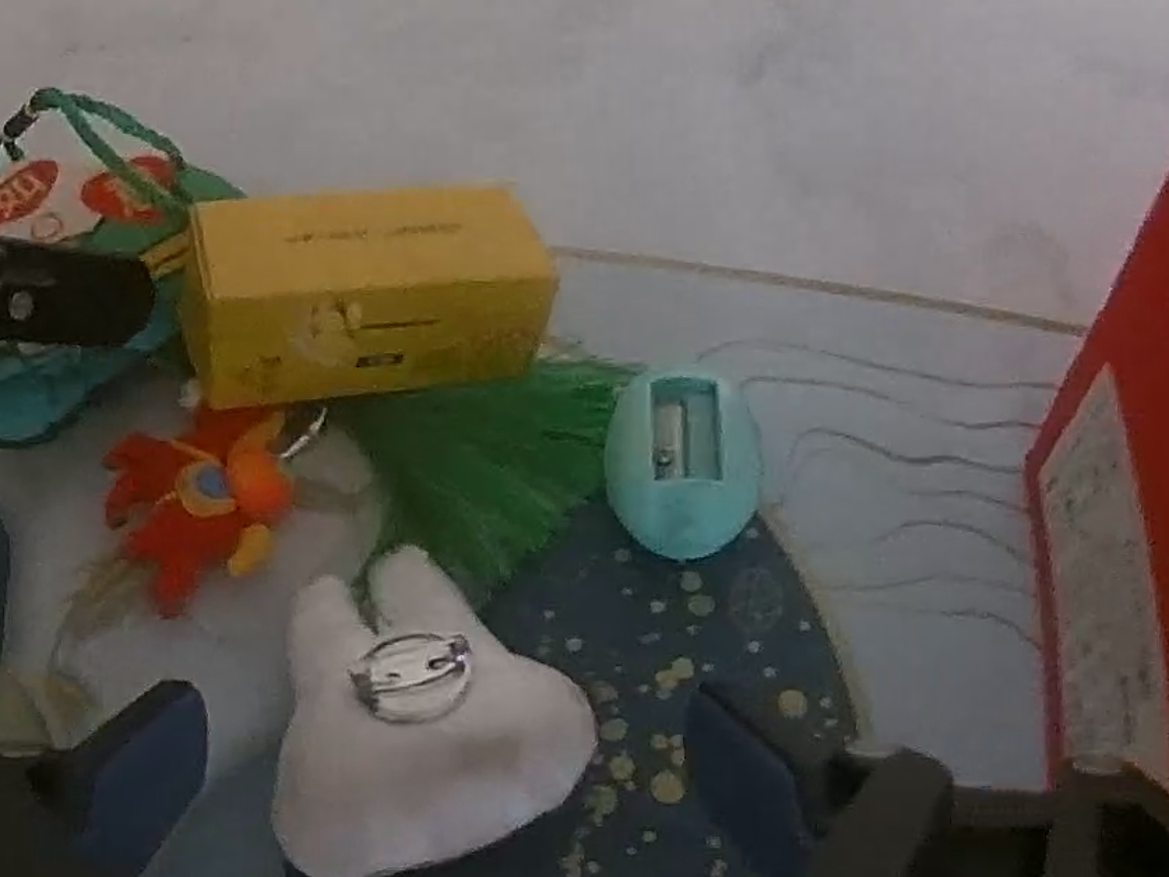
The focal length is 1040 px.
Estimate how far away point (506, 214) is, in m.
0.21
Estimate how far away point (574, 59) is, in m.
0.29
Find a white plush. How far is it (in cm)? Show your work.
Position in the image: (369, 800)
Edge pixels: (280, 756), (540, 663)
Size in pixels = √((540 - 280)² + (756 - 663)²) = 276 px
True size ≈ 4.4 cm
Distance from the camera = focal length · true size / size in pixels = 1040 · 4.4 / 276 = 16.6 cm
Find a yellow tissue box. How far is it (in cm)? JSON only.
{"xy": [314, 296], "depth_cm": 18.7}
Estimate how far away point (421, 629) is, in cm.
16.8
